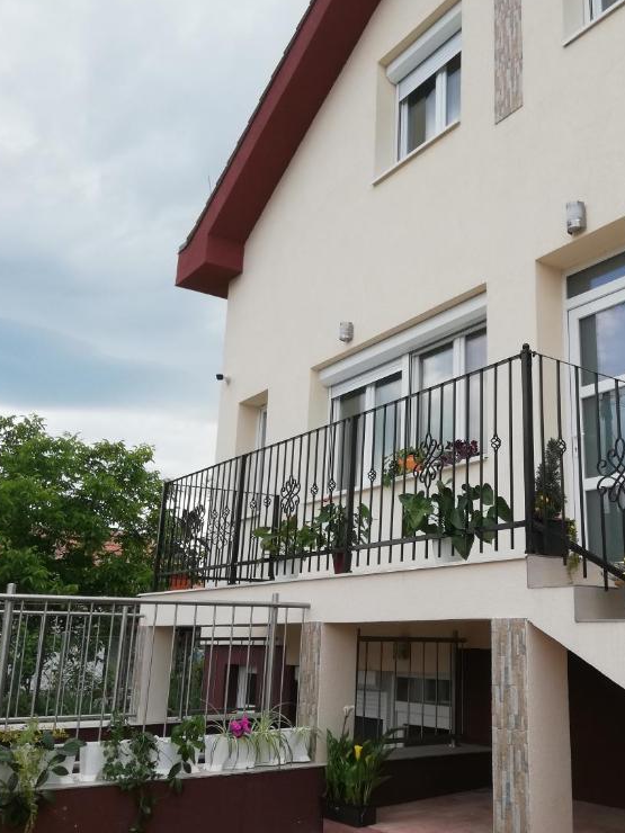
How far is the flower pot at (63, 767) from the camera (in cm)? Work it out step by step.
Edges: (67, 742), (62, 786)
Actual size ≈ 23.7 cm
Size in the image = √((67 - 62)² + (786 - 742)²) = 44 px
Focal length ≈ 880 px
Depth = focal length × actual size / size in the image = 880 × 23.7 / 44 = 474.0 cm
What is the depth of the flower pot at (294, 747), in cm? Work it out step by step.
Edges: (296, 727), (296, 763)
Actual size ≈ 22.6 cm
Size in the image = 763 - 727 = 36 px
Depth = focal length × actual size / size in the image = 880 × 22.6 / 36 = 552.4 cm
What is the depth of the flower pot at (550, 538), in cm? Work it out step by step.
Edges: (530, 537), (570, 537)
Actual size ≈ 21.1 cm
Size in the image = 570 - 530 = 40 px
Depth = focal length × actual size / size in the image = 880 × 21.1 / 40 = 464.2 cm
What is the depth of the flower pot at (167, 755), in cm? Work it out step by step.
Edges: (165, 737), (167, 778)
Actual size ≈ 23.6 cm
Size in the image = √((167 - 165)² + (778 - 737)²) = 41 px
Depth = focal length × actual size / size in the image = 880 × 23.6 / 41 = 506.5 cm
